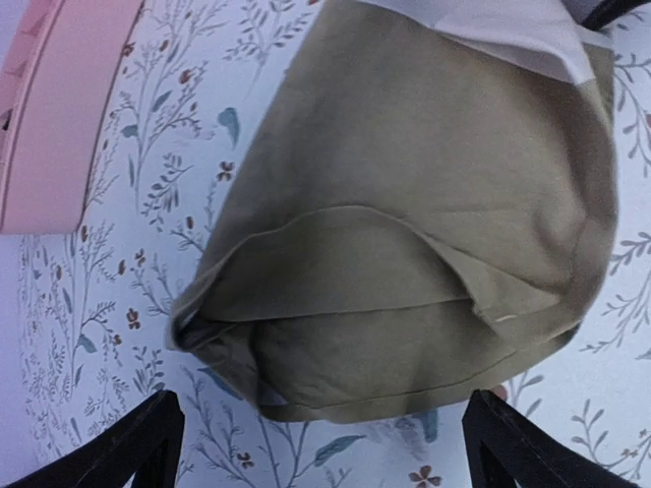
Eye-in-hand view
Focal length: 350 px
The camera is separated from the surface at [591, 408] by 0.101 m.
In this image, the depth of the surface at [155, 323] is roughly 0.207 m.
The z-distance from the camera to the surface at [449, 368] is 0.126 m.
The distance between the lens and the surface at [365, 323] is 0.143 m.
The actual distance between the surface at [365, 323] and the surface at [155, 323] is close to 0.145 m.
